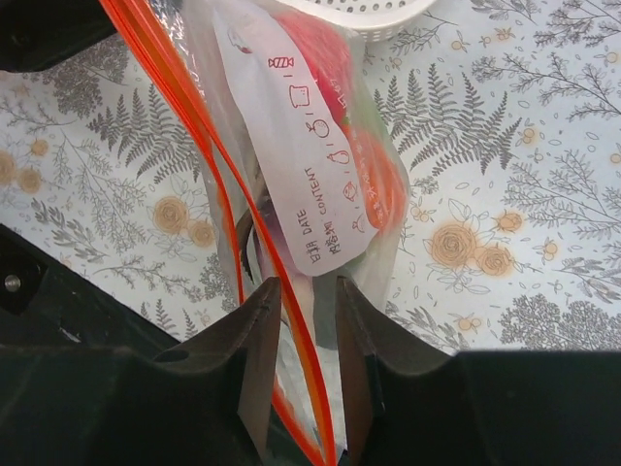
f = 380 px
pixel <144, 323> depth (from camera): 42 cm.
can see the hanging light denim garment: No.
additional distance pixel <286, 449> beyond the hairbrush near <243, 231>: No hairbrush in this image.
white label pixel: <292, 146>
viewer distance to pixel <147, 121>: 40 cm.
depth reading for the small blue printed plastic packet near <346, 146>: No small blue printed plastic packet in this image.
